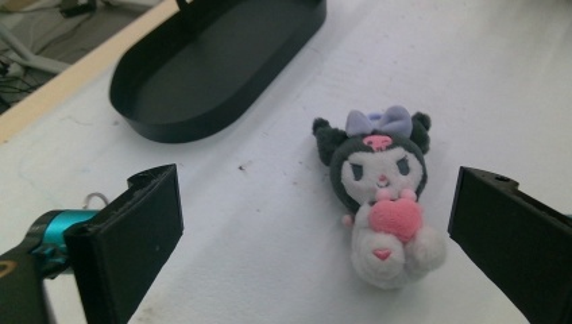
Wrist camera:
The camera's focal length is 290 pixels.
Does the plush toy lie farther from the camera than the black oval tray at pixel (193, 74), or closer to it?
closer
I'm trying to figure out the layout here. Is the plush toy on the left or the right of the black oval tray at pixel (193, 74) in the photo?
right
Compared to the pink heart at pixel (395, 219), is the black oval tray at pixel (193, 74) more to the left or to the right in this photo?
left
Is the pink heart narrow enough to fit between gripper fingers opened all the way to 4 centimeters? Answer yes or no.
Yes
Quick one: is the pink heart closer to the lens than the black oval tray at pixel (193, 74), or farther?
closer
